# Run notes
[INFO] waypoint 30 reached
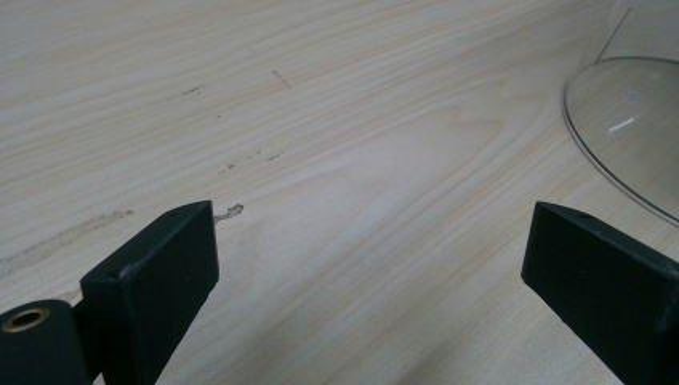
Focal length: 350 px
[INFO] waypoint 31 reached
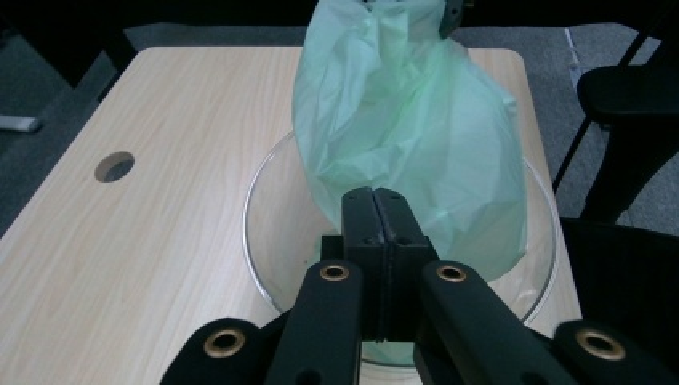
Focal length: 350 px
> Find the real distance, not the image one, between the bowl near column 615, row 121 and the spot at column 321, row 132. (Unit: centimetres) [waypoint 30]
16 cm or so.
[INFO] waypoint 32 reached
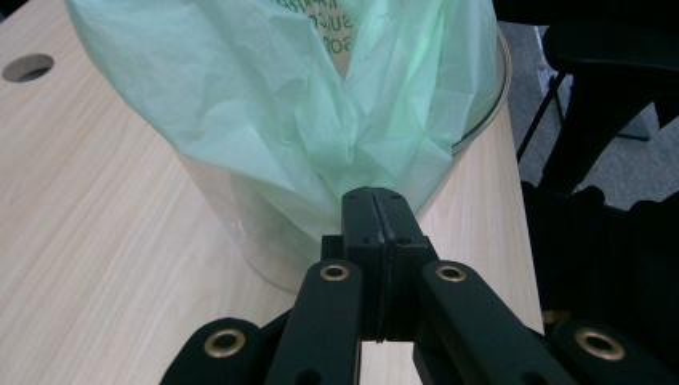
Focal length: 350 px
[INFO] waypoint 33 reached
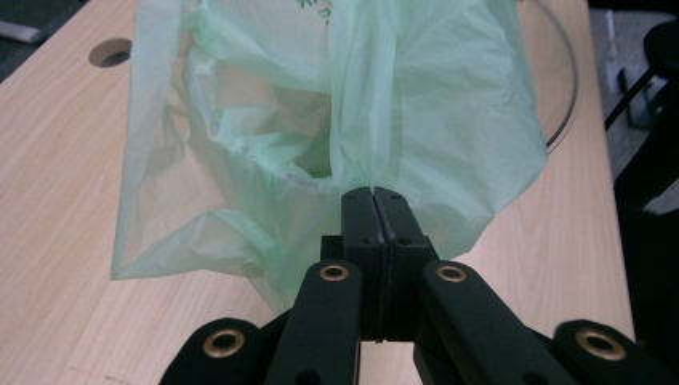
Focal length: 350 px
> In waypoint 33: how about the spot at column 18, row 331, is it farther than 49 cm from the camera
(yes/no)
no
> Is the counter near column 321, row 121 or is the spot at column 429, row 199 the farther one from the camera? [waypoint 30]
The counter near column 321, row 121 lies farther out.
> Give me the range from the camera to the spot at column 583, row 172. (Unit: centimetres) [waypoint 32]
Somewhere near 56 cm.
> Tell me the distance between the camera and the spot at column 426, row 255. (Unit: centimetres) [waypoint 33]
The depth is 8 cm.
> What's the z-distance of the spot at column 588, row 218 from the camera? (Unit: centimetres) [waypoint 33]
Roughly 28 cm.
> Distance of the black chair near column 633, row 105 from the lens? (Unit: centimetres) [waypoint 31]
40 cm.
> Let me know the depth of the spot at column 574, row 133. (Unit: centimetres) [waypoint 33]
I'd estimate 32 cm.
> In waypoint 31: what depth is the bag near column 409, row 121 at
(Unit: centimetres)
I'd say 16 cm.
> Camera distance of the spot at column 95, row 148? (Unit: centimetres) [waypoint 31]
Maybe 46 cm.
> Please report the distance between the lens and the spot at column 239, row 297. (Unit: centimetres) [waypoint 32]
Looks like 25 cm.
